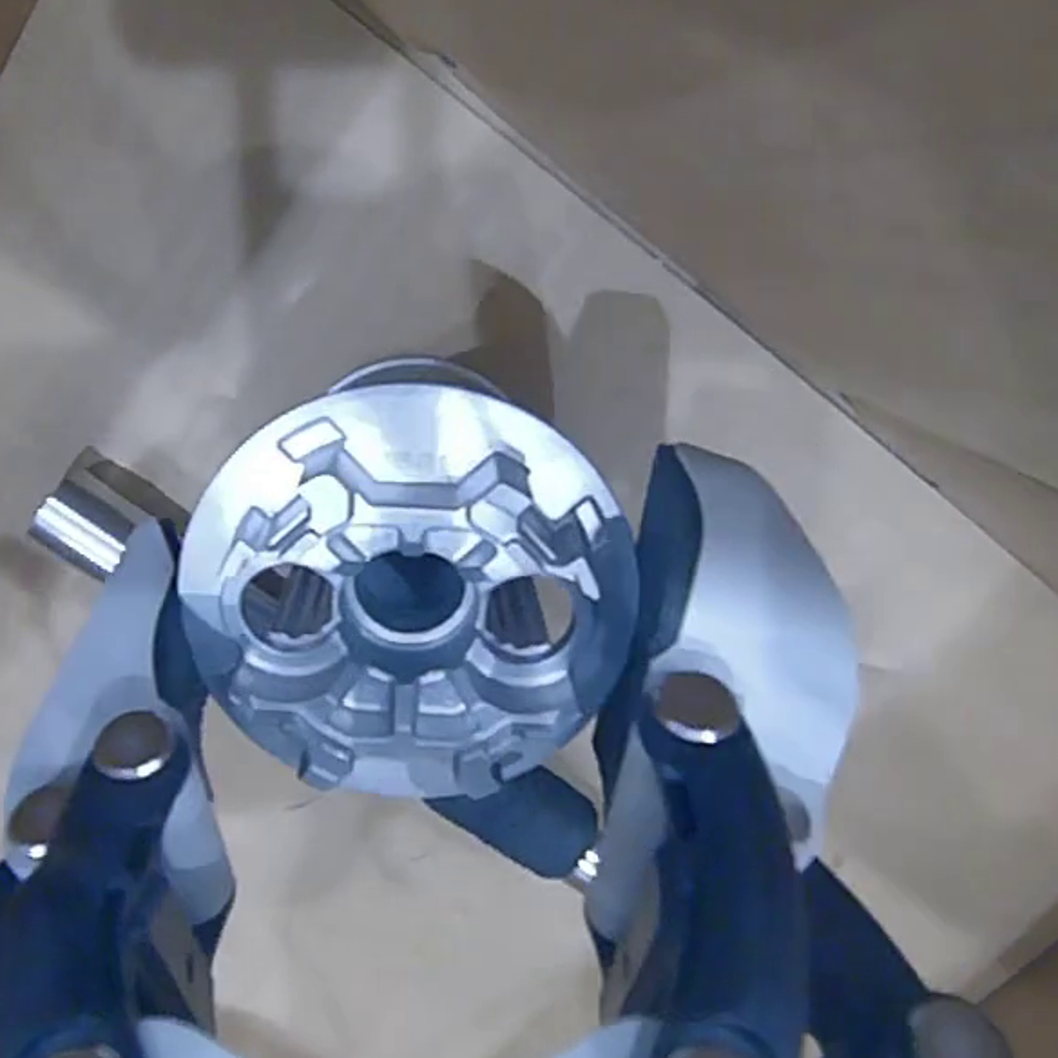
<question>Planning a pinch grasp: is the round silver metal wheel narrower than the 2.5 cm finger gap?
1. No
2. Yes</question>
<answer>1.</answer>
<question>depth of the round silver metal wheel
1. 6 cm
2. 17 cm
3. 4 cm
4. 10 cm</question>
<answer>4.</answer>
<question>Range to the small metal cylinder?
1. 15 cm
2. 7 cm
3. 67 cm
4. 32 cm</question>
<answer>1.</answer>
